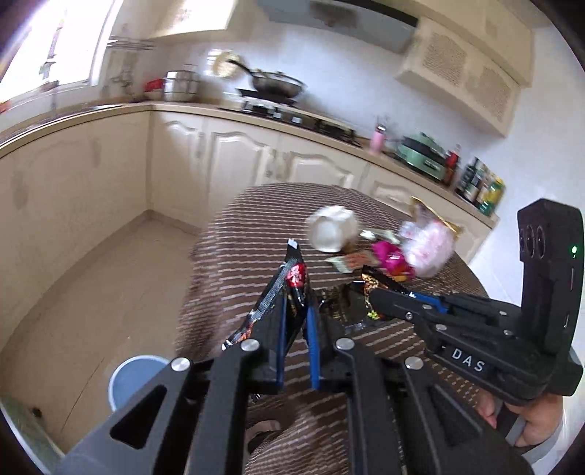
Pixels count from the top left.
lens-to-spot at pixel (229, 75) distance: 124 centimetres
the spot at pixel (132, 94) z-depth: 108 centimetres
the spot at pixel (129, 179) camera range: 101 centimetres
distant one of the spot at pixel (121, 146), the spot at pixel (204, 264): the spot at pixel (121, 146)
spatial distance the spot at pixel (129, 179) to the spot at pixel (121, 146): 23 centimetres
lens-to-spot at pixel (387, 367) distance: 7 centimetres
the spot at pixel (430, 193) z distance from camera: 92 centimetres
